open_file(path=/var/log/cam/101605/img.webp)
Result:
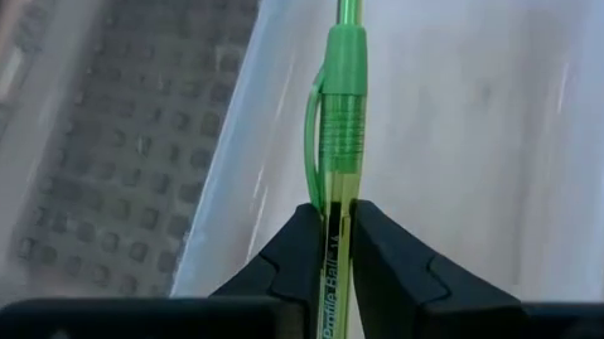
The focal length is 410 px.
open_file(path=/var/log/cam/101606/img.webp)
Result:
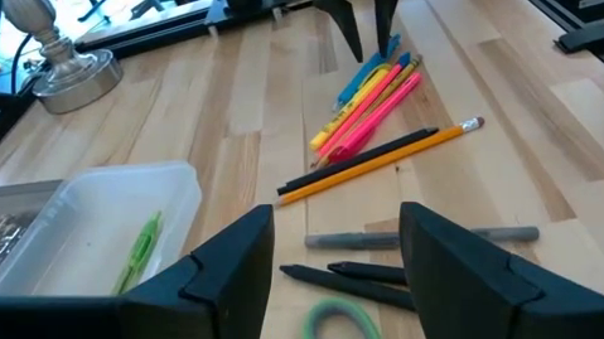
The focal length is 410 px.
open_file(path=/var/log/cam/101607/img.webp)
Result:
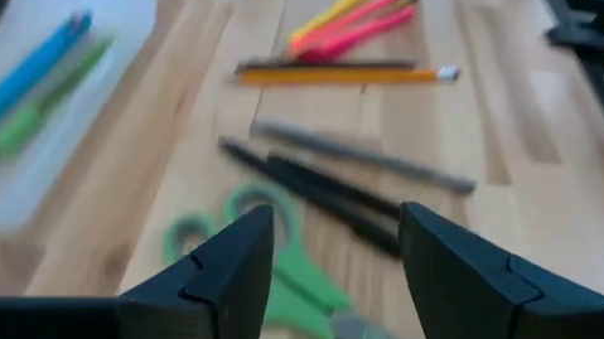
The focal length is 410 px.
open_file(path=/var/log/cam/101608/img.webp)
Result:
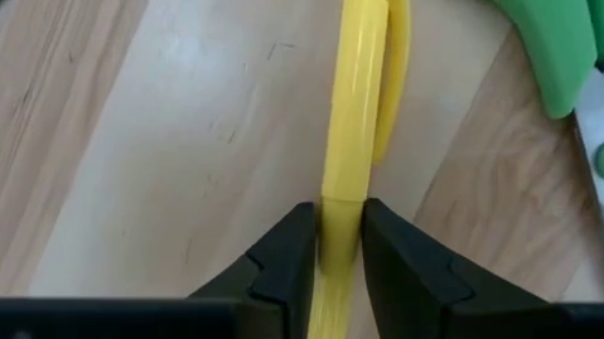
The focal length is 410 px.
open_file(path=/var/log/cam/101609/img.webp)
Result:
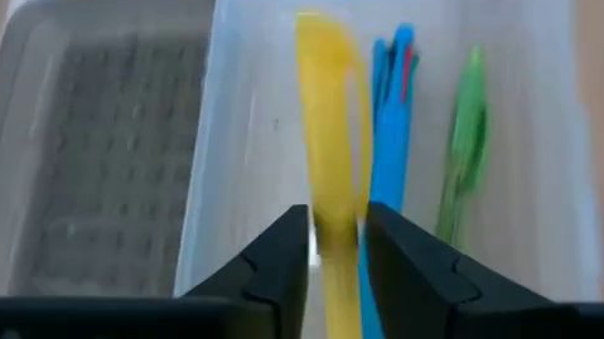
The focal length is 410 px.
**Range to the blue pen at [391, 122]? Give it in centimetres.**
16.7

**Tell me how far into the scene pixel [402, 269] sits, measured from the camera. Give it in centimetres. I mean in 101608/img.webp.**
7.3

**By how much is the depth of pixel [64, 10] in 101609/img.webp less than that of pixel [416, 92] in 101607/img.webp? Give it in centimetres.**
7.2

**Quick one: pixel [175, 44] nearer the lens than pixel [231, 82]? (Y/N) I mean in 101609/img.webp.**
N

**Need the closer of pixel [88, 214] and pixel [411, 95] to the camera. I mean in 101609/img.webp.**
pixel [411, 95]

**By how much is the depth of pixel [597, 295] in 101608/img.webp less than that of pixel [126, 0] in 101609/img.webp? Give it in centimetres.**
14.1

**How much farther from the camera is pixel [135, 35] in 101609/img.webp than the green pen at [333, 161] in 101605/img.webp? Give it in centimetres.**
12.4

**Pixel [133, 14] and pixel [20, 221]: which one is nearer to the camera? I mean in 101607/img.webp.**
pixel [20, 221]

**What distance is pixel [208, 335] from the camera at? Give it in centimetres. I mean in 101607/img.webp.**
5.7

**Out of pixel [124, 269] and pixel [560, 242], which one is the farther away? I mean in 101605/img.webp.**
pixel [124, 269]

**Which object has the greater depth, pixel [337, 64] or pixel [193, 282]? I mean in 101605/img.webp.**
pixel [193, 282]

